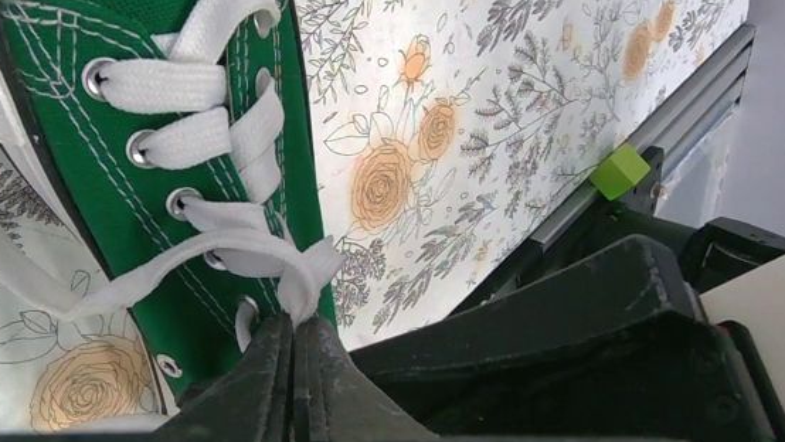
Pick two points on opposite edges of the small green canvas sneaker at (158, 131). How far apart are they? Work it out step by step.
True span ≈ 8.3 cm
Opposite edges: (11, 157), (306, 105)
Apparent span = √((306 − 11)² + (157 − 105)²) = 300 px
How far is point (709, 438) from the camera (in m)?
0.119
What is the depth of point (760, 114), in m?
0.618
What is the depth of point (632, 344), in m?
0.135
